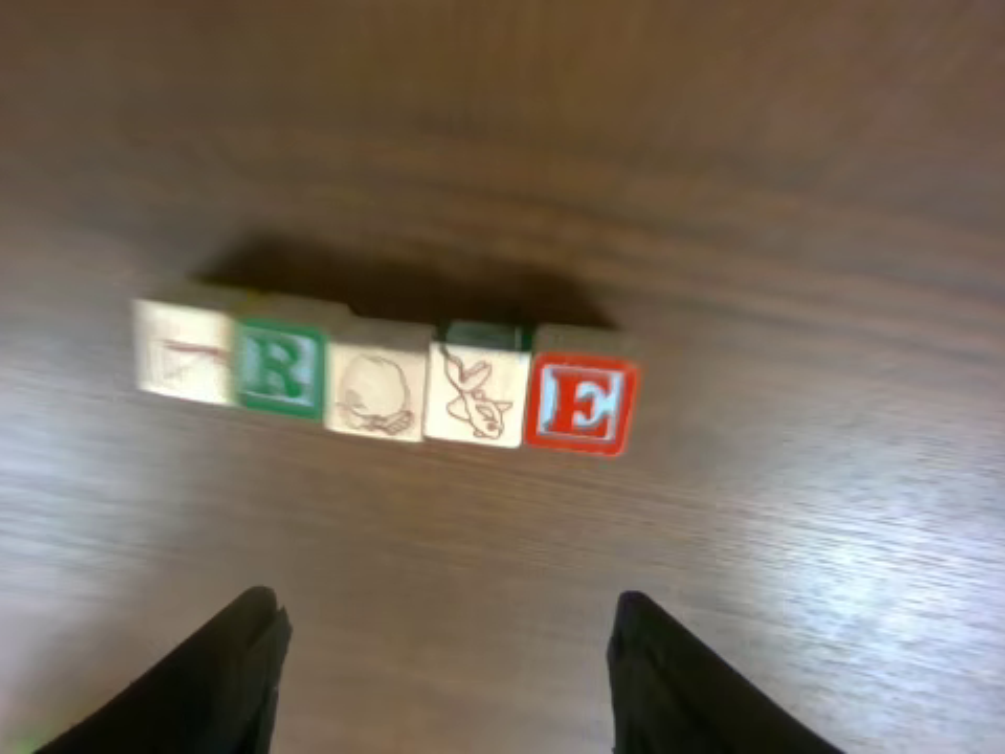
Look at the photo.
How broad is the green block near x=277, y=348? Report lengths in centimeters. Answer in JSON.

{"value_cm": 2.9}

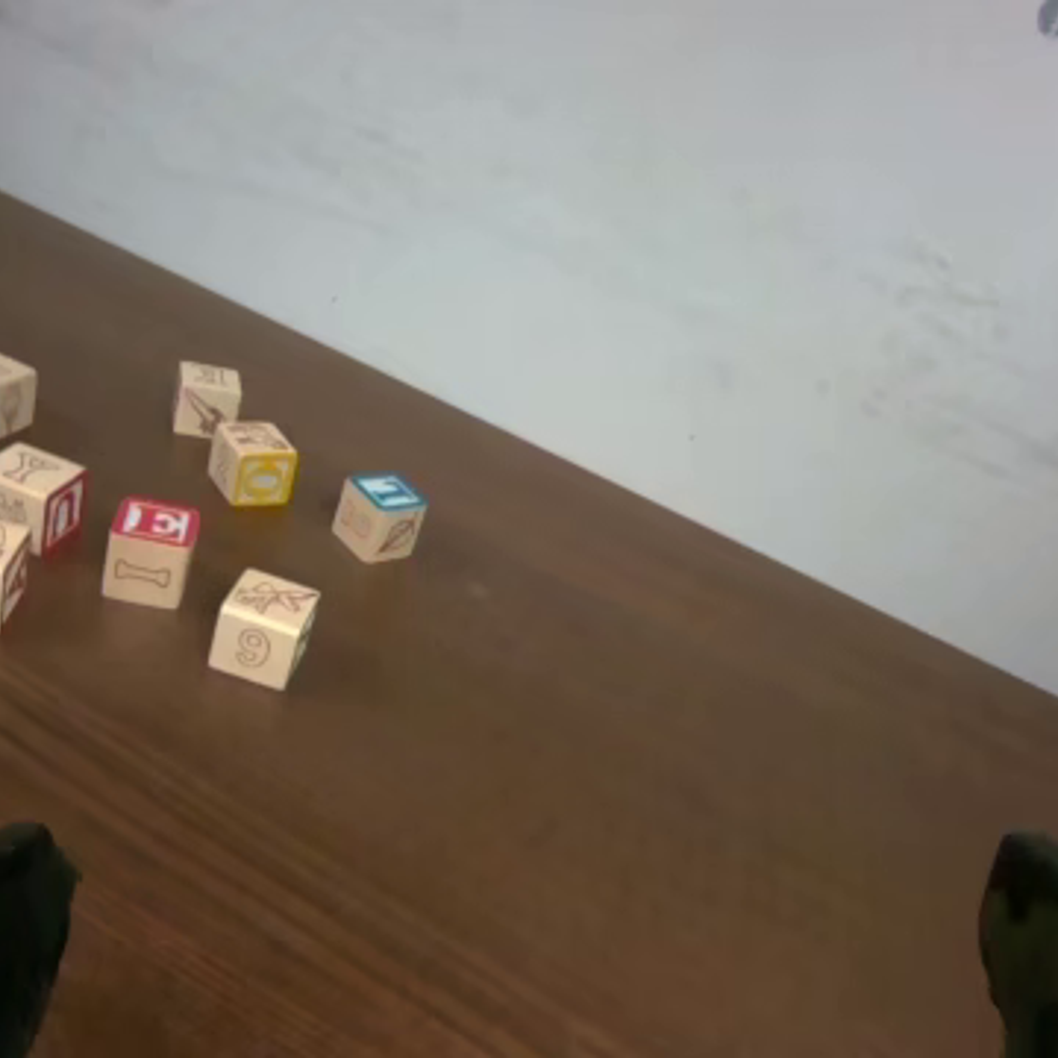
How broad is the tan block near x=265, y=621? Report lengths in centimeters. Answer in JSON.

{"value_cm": 3.3}

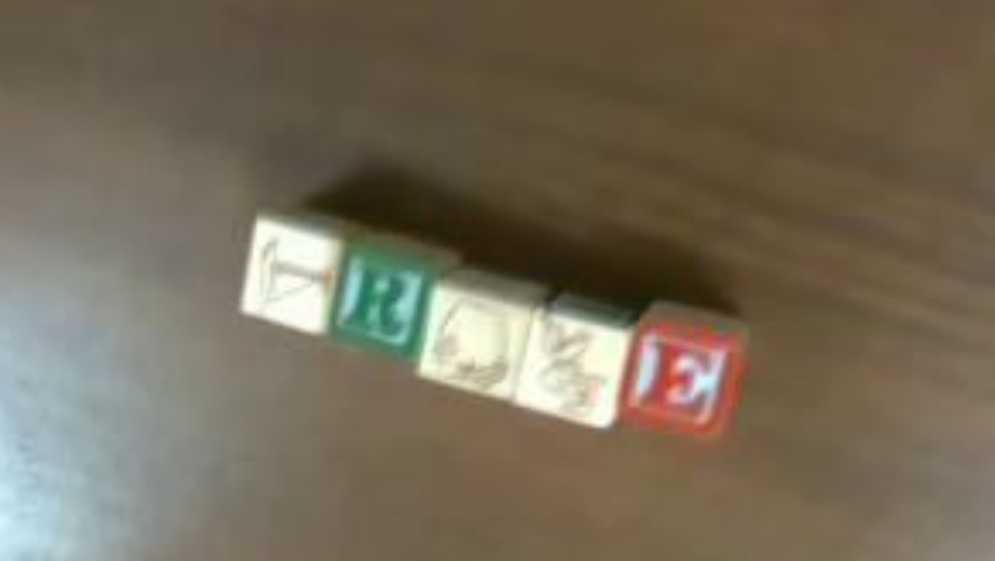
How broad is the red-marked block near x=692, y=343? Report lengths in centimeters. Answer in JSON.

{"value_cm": 3.0}

